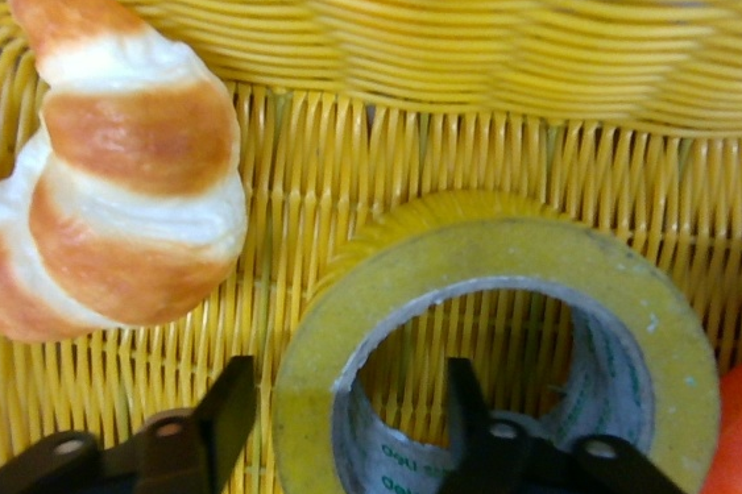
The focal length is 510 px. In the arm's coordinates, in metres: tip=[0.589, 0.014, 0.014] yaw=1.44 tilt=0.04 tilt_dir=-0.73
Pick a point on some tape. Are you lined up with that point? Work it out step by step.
Tape: pixel (484, 243)
Where the gripper would land: (349, 401)
Gap right in the picture ~ 0.037 m
Gap up in the picture ~ 0.058 m
Picture right, in the arm's axes = (cos(yaw), sin(yaw)) = (cos(1.44), sin(1.44)) = (0.130, 0.991)
Picture up, in the arm's axes = (-sin(yaw), cos(yaw)) = (-0.991, 0.130)
Move = gap right * picture right + gap up * picture up = 0.037 * (0.130, 0.991) + 0.058 * (-0.991, 0.130) = (-0.053, 0.044) m
Target = tip + move = (0.589, 0.014) + (-0.053, 0.044) = (0.536, 0.058) m
Distance to move = sqrt((-0.053)**2 + 0.044**2) = 0.069 m
Lined up (within 0.02 m)? 0.069 >= 0.02, so no
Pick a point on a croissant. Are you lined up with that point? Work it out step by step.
Croissant: pixel (112, 164)
Where the gripper would land: (349, 401)
Gap right in the picture ~ -0.050 m
Gap up in the picture ~ 0.078 m
Picture right, in the arm's axes = (cos(yaw), sin(yaw)) = (cos(1.44), sin(1.44)) = (0.130, 0.991)
Picture up, in the arm's axes = (-sin(yaw), cos(yaw)) = (-0.991, 0.130)
Move = gap right * picture right + gap up * picture up = -0.050 * (0.130, 0.991) + 0.078 * (-0.991, 0.130) = (-0.084, -0.039) m
Target = tip + move = (0.589, 0.014) + (-0.084, -0.039) = (0.505, -0.025) m
Distance to move = sqrt((-0.084)**2 + (-0.039)**2) = 0.093 m
Lined up (within 0.02 m)? 0.093 >= 0.02, so no
